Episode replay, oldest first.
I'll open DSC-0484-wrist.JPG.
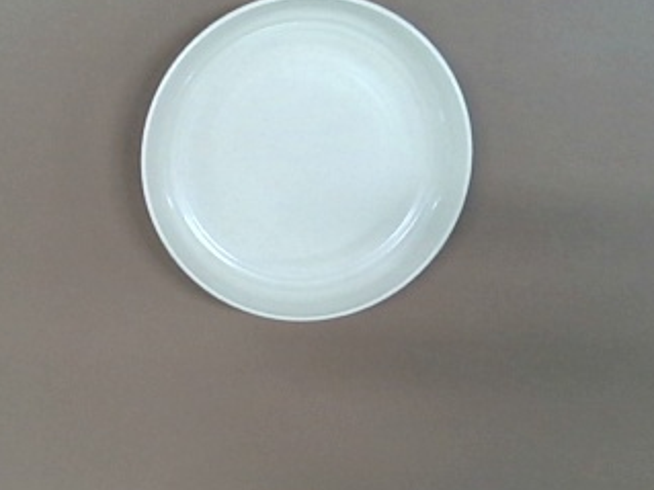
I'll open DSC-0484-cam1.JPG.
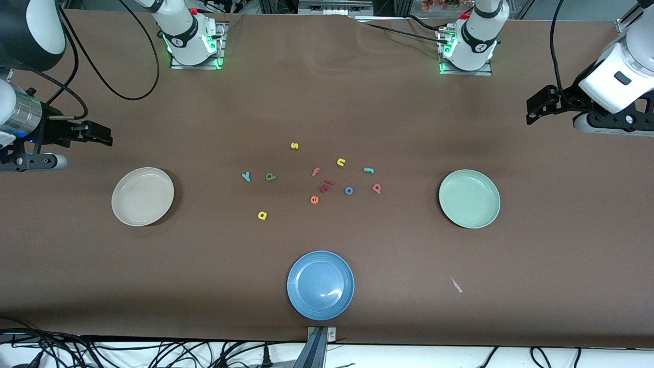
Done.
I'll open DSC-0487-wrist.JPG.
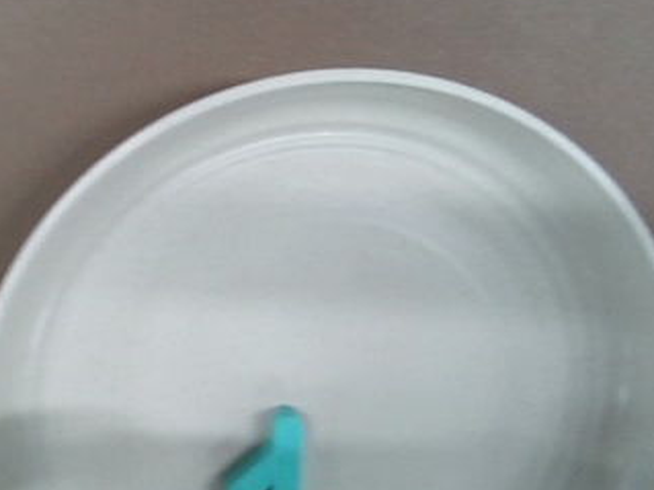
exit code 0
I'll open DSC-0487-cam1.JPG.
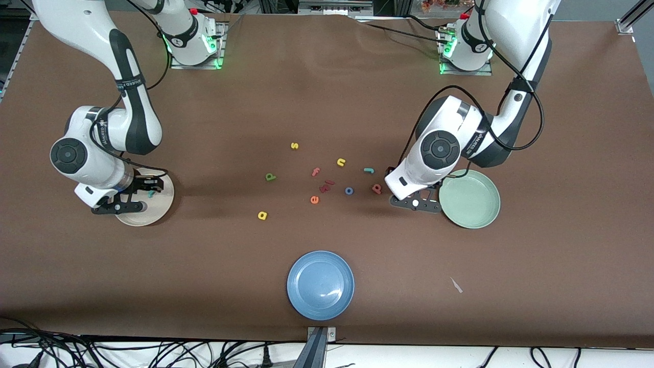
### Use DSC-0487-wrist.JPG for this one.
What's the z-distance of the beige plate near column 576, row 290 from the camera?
23.4 cm

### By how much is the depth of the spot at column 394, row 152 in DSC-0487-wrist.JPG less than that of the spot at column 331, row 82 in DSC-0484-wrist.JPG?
26.7 cm

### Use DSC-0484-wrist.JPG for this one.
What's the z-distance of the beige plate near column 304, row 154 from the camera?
49.5 cm

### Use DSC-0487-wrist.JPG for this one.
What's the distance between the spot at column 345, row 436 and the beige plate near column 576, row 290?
7.8 cm

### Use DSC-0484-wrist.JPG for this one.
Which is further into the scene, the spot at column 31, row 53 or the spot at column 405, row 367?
the spot at column 405, row 367

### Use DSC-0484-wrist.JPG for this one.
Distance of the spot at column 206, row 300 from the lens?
51.5 cm

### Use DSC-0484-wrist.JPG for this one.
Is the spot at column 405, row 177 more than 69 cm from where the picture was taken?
no

